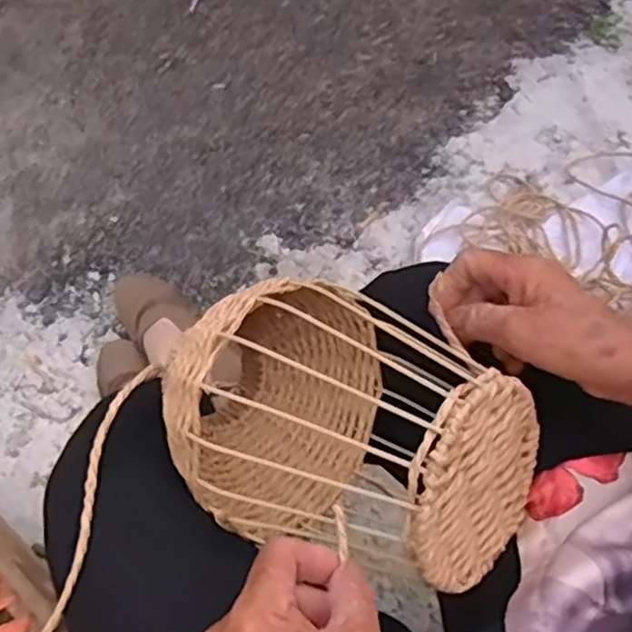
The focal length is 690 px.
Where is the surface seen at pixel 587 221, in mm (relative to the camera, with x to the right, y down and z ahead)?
(430, -150, 1090)

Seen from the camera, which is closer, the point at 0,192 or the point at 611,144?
the point at 0,192

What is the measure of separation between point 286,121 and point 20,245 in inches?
19.57

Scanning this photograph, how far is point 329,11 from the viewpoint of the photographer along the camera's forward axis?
143.1 centimetres

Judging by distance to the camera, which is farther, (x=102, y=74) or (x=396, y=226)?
(x=102, y=74)

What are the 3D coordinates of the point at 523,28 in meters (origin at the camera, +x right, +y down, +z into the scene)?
(0.439, -0.608, 1.458)

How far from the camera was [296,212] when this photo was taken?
1.10 metres

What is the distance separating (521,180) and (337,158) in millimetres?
315

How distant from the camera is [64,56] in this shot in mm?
1330

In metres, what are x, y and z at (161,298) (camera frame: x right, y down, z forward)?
(-0.197, -0.023, 0.878)

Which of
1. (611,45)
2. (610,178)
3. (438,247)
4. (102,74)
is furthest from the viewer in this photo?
(611,45)

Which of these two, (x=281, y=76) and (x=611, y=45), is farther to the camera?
(x=611, y=45)

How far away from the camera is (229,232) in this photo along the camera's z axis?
1.06 metres

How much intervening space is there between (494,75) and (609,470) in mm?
1111

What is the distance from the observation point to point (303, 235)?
1075 millimetres

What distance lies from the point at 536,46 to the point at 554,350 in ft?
4.00

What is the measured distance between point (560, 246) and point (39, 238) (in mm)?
798

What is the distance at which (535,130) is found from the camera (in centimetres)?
123.3

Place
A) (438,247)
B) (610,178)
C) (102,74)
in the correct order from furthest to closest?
(102,74)
(610,178)
(438,247)

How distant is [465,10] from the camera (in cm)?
149.8

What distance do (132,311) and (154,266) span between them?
0.480 feet

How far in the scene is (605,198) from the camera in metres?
1.12

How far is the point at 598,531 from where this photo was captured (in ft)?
1.20
